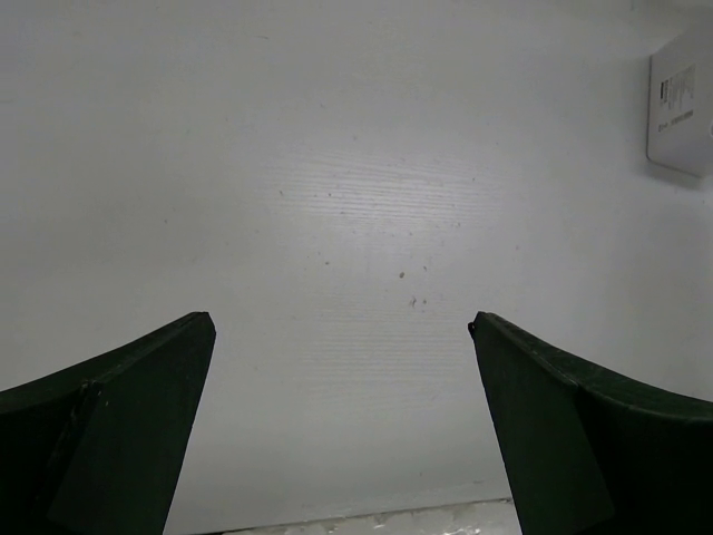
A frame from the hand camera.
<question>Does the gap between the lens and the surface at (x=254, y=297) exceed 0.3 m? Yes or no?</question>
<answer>Yes.</answer>
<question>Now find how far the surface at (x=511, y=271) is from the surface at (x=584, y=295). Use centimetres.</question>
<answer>9.0 cm.</answer>
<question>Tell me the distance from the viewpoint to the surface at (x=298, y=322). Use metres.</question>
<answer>0.374 m.</answer>
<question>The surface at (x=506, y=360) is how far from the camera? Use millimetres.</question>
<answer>120 mm.</answer>
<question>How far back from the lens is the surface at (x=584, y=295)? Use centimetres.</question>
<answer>45.5 cm.</answer>
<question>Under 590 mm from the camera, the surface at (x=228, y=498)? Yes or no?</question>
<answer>Yes.</answer>
